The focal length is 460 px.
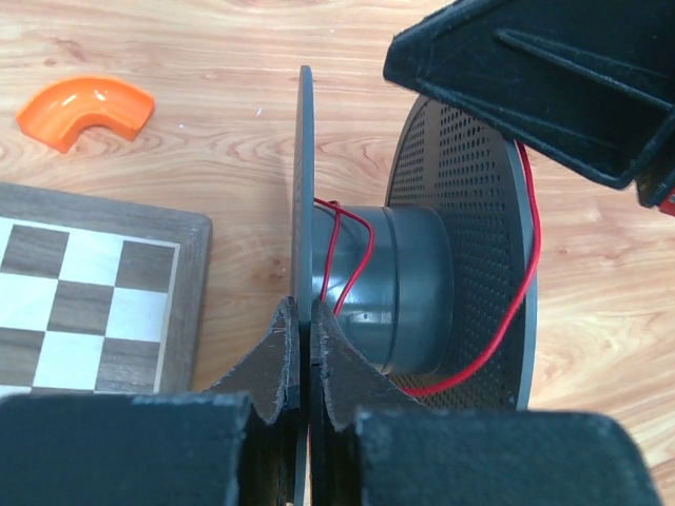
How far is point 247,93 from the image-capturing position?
0.371 meters

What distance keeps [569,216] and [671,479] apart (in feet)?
0.780

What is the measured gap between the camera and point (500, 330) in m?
0.137

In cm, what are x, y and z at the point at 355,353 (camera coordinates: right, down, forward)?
(0.4, 2.2, 10.0)

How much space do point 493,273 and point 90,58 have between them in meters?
0.335

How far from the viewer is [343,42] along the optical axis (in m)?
0.428

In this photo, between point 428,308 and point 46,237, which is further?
point 46,237

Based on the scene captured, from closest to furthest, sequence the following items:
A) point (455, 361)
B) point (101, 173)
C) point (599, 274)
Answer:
1. point (455, 361)
2. point (101, 173)
3. point (599, 274)

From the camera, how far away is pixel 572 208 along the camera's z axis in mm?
460

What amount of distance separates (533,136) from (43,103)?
301 mm

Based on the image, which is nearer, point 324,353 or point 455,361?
point 324,353

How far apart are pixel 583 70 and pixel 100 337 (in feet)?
0.829

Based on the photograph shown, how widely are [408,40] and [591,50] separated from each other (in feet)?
0.160

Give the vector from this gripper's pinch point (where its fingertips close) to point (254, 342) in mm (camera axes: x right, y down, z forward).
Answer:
(-46, 41, 155)

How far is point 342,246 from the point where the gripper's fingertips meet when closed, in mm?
43

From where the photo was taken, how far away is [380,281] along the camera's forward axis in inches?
7.12

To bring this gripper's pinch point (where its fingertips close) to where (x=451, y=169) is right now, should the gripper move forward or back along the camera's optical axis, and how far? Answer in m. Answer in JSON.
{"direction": "forward", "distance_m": 0.037}

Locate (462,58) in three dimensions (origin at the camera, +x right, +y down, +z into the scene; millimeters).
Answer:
(36, -57, 135)

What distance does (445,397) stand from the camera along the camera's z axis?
0.174 m

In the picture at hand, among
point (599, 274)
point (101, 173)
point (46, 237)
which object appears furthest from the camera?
point (599, 274)

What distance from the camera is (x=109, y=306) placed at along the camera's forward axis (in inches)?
10.05

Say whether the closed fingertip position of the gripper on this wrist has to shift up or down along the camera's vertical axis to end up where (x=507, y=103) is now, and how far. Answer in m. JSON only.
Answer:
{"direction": "up", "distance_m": 0.063}

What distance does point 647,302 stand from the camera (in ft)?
1.482

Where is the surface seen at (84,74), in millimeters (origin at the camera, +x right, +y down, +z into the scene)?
(-187, -132, 326)

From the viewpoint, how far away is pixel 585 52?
4.83 inches

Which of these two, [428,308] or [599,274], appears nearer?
[428,308]

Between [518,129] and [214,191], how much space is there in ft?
0.791
